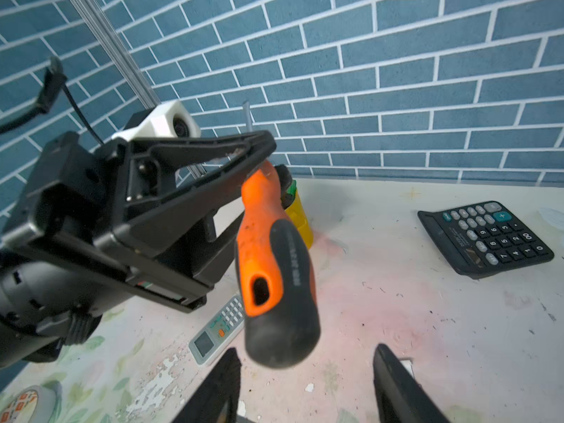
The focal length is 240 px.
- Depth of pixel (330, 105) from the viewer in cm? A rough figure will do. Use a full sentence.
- Pixel (330, 105) lies at roughly 50 centimetres from the camera.
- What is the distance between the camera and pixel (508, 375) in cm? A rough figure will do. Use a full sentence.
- Relative to the camera, pixel (508, 375) sits at a depth of 24 centimetres.
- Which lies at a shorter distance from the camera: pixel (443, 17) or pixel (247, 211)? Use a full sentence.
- Comparing how far pixel (443, 17) and pixel (247, 211) are from the camera, the nearer is pixel (247, 211).
